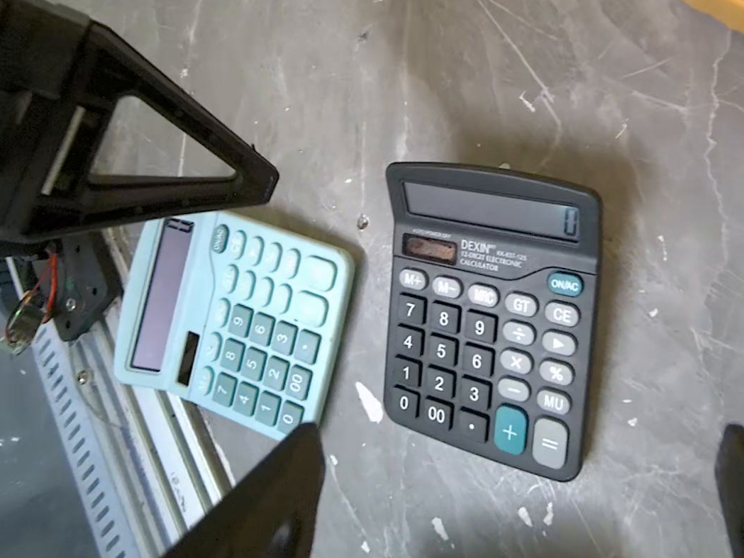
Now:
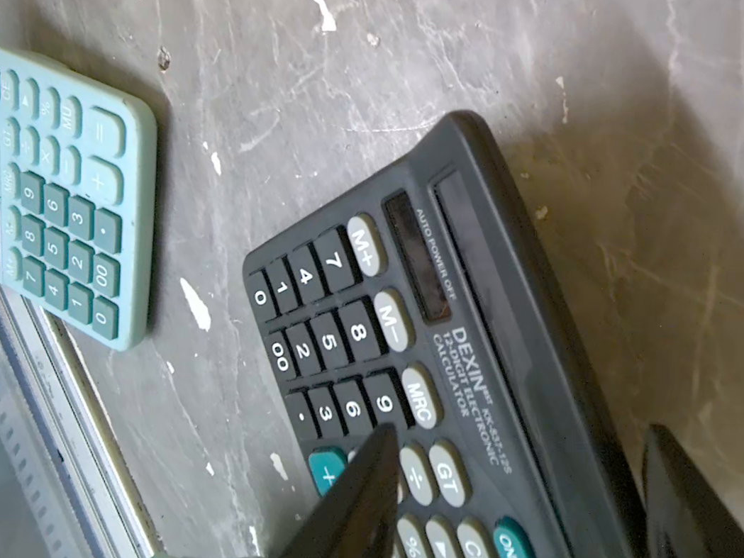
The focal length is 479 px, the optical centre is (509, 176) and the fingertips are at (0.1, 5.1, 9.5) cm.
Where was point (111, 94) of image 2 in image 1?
[326, 247]
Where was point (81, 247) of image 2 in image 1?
[279, 361]
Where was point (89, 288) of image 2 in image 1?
[278, 394]
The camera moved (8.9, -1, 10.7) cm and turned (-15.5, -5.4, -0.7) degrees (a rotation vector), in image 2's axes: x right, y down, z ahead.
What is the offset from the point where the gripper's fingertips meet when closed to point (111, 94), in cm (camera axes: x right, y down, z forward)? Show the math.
Match in image 1: (326, 247)
Lens distortion: small
Corrected for the turn = (326, 247) rotated by (15.5, 5.4, 0.7) degrees = (377, 114)
Shift in x = 377 − 111 = 266 px
Pixels from centre = 377 − 509 = -132 px
Depth = (focal length × move right − pixels from centre × move ahead) ÷ shift = (479 × 8.9 − (-132) × 10.7) ÷ 266 = (4263.1 − (-1412.4)) ÷ 266 = 5675.5 ÷ 266 = 21.3 cm
Right of the camera ≈ -17.8 cm
Down from the camera ≈ -3.4 cm
Offset = (right, down, depth) − fingertips = (-17.8, -3.4, 21.3) − (0.1, 5.1, 9.5) = (-17.9, -8.5, 11.8) cm
Would the fingertips close on that exact spot? no
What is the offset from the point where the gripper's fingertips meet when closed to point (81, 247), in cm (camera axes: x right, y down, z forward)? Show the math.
Match in image 1: (279, 361)
Lens distortion: small
Corrected for the turn = (279, 361) rotated by (15.5, 5.4, 0.7) degrees = (343, 217)
Shift in x = 343 − 81 = 262 px
Pixels from centre = 343 − 509 = -166 px
Depth = (focal length × move right − pixels from centre × move ahead) ÷ shift = (479 × 8.9 − (-166) × 10.7) ÷ 262 = (4263.1 − (-1776.2)) ÷ 262 = 6039.3 ÷ 262 = 23.1 cm
Right of the camera ≈ -20.8 cm
Down from the camera ≈ 3.2 cm
Offset = (right, down, depth) − fingertips = (-20.8, 3.2, 23.1) − (0.1, 5.1, 9.5) = (-20.9, -1.9, 13.6) cm
Would the fingertips close on that exact spot? no
